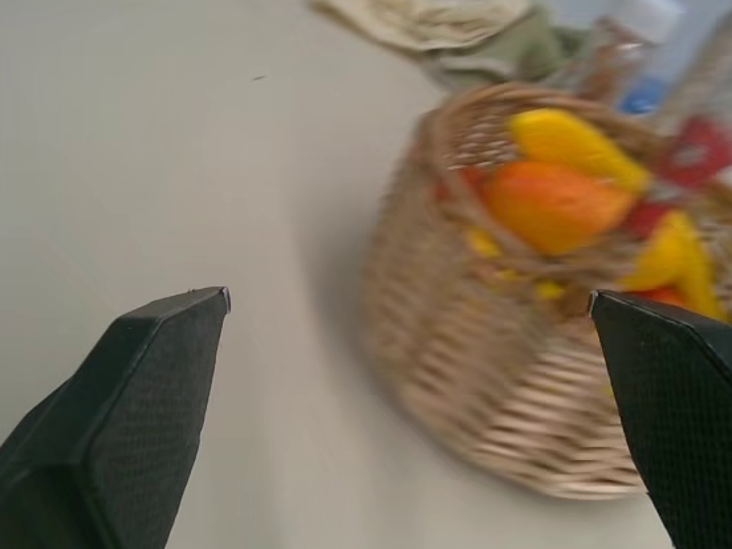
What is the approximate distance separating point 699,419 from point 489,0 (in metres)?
0.597

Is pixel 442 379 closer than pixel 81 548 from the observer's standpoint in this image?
No

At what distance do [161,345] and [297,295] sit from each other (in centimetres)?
20.6

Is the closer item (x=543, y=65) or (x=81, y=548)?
(x=81, y=548)

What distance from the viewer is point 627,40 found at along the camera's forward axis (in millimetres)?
434

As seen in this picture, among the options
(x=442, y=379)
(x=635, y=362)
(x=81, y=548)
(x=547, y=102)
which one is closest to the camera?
(x=81, y=548)

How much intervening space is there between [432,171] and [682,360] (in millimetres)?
141

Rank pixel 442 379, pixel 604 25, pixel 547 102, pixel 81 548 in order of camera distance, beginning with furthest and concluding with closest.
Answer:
1. pixel 604 25
2. pixel 547 102
3. pixel 442 379
4. pixel 81 548

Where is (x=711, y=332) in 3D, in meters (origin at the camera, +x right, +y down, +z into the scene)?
(0.048, 0.008, 0.071)

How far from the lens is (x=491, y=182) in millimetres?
251

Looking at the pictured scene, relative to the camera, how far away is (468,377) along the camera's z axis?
200 millimetres

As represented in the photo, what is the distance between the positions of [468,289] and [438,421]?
65 mm

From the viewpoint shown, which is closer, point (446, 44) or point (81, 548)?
point (81, 548)

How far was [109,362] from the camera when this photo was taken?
65 millimetres

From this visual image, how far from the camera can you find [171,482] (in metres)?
0.074

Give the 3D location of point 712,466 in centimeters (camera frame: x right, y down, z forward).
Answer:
(4.4, 2.4, 6.5)

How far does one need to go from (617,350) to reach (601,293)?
0.041 feet

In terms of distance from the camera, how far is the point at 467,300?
0.620 feet

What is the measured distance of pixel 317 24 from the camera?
0.576 metres

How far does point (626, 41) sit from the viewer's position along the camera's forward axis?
43.4 centimetres

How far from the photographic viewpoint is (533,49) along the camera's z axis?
550 mm

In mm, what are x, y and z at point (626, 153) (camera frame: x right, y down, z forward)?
(138, -64, 275)
